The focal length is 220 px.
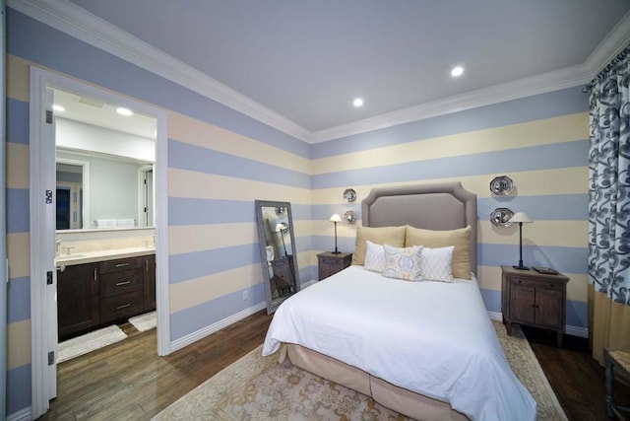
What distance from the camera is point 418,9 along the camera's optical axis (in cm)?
169

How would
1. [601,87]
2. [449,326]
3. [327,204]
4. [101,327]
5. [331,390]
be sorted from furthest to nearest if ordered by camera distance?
[327,204], [101,327], [601,87], [331,390], [449,326]

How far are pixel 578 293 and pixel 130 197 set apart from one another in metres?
6.21

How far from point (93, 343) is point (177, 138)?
2.42 m

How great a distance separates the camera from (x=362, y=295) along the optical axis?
2014 mm

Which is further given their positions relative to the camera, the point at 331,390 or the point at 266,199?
the point at 266,199

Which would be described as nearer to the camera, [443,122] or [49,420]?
[49,420]

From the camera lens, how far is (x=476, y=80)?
2.60 metres

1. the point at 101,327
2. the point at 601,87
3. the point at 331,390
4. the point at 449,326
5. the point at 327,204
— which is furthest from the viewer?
the point at 327,204

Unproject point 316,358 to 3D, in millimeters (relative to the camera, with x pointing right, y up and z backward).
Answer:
(12, -1249, -1868)

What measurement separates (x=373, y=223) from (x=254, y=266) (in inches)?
76.1

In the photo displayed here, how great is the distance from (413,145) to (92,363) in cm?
454

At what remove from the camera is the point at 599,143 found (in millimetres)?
2127

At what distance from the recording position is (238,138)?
297 cm

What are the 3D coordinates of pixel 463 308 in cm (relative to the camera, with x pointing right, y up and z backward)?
(115, -76, -172)

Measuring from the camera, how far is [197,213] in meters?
2.49

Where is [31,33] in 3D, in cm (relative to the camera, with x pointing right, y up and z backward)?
(-199, 124, -155)

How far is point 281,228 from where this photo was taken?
355 cm

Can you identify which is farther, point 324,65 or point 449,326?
point 324,65

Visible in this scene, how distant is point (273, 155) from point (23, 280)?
275 centimetres

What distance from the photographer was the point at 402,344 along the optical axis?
1.43 meters

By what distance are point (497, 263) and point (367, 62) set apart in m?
2.87

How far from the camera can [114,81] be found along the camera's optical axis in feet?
6.33
